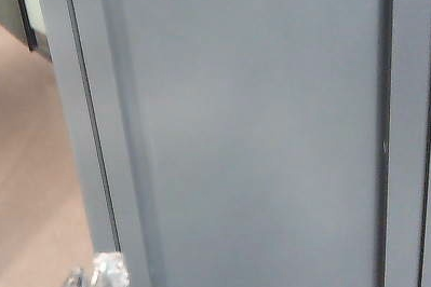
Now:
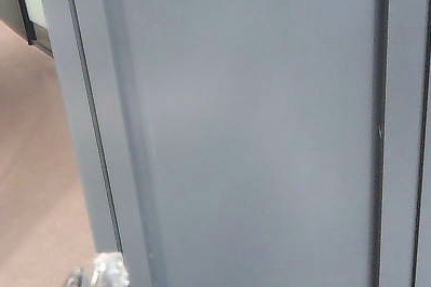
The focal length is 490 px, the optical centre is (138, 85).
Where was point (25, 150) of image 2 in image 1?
[25, 157]
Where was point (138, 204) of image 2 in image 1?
[139, 214]
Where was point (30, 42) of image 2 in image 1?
[31, 48]
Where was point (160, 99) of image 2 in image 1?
[161, 108]
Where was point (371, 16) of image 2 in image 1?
[374, 24]
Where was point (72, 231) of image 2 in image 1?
[73, 239]
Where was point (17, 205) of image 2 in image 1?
[18, 213]
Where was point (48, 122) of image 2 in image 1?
[48, 129]
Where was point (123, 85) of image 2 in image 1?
[124, 94]
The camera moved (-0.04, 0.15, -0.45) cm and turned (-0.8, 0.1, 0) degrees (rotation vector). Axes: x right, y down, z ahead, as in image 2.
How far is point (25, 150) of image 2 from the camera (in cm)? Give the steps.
Same point in image 1: (25, 157)
Lens distortion: small
Corrected for the turn = (25, 157) rotated by (0.8, -0.1, 0) degrees = (24, 150)
Disparity in x = 24 - 25 = -1 px, too small to triangulate
Depth ≈ 263.6 cm
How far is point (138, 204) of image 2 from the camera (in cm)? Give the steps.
Same point in image 1: (139, 214)
Lens distortion: small
Corrected for the turn = (139, 214) rotated by (0.8, -0.1, 0) degrees = (138, 207)
Disparity in y = 207 - 204 = 3 px, too small to triangulate
Depth ≈ 45.1 cm
